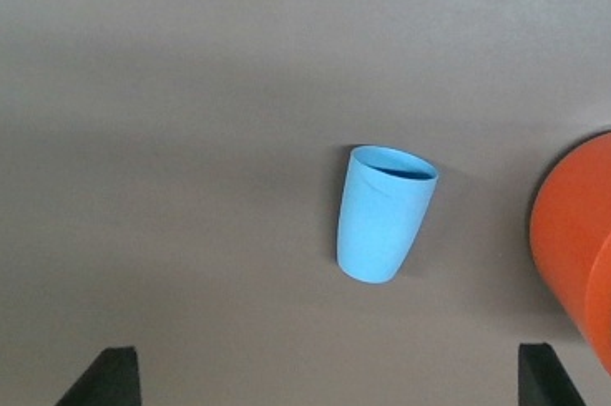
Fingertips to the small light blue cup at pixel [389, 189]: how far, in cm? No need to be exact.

37 cm in a straight line.

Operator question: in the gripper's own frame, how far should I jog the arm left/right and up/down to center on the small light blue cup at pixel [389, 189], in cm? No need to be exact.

The gripper should go 3 cm to the right and 4 cm down.

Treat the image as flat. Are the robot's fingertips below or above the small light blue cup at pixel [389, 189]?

The robot's fingertips appear below the small light blue cup at pixel [389, 189] in the image.

